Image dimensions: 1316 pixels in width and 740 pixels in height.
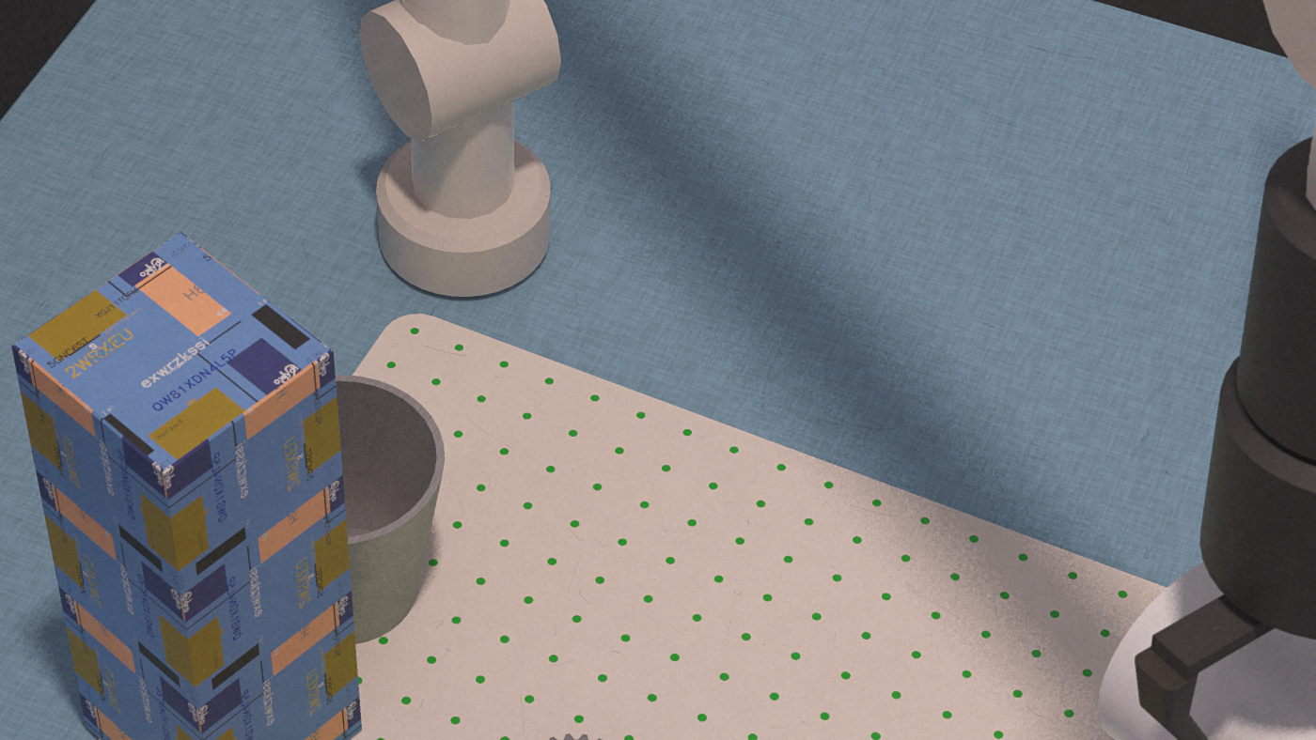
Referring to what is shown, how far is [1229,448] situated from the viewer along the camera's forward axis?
82.0 cm

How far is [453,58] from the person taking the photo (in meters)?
1.202

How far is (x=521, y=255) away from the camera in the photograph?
128.5cm

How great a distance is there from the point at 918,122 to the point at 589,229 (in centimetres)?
16.0

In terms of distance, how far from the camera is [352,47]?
1390mm

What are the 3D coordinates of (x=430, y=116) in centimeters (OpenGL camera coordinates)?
(-8.8, 9.8, -120.7)

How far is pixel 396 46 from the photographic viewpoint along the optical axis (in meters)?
1.206

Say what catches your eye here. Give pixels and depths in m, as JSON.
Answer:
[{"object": "box", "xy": [195, 506], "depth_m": 0.976}]

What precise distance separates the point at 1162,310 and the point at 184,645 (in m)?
0.475

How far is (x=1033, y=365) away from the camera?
1280 mm

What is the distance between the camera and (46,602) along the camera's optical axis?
3.894 feet

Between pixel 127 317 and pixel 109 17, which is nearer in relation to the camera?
pixel 127 317

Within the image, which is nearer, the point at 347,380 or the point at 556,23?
the point at 347,380

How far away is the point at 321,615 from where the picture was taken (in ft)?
3.533

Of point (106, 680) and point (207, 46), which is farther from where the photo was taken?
point (207, 46)

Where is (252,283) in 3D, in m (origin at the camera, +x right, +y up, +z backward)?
(-0.169, 0.036, -1.297)

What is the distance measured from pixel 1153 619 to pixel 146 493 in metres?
0.313

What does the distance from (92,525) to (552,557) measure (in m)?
0.233
